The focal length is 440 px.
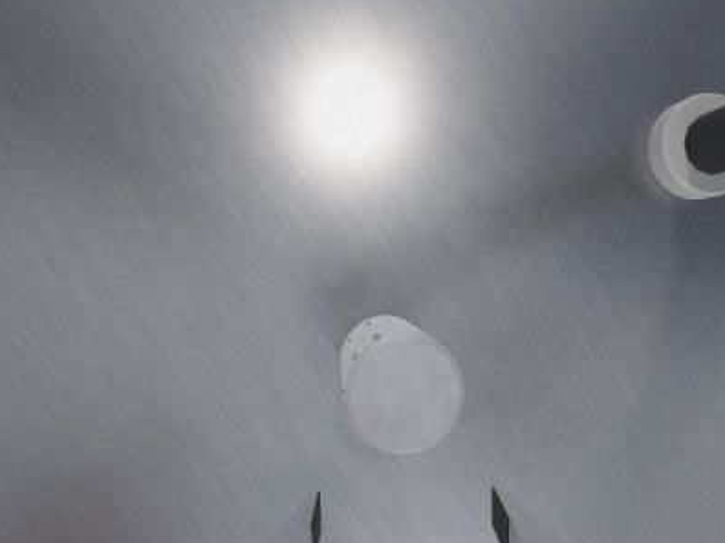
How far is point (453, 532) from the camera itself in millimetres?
379

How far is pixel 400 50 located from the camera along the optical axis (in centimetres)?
37.4

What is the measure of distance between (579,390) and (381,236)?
222 millimetres

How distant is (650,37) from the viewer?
38.9cm

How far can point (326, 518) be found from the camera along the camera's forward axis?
1.221 ft

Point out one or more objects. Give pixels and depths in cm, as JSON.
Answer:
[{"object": "can", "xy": [400, 384], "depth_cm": 26.4}]

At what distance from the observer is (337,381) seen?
372mm

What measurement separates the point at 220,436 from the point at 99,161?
0.786 ft

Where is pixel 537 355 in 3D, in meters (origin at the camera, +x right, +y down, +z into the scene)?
(0.154, 0.074, 0.383)

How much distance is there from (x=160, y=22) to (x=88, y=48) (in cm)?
5.9

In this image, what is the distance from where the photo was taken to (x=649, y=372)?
39.0cm

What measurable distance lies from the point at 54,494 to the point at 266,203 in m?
0.28

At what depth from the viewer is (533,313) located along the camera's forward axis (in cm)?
38.3

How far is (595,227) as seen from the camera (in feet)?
1.27

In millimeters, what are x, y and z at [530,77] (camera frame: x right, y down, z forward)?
(147, -169, 382)
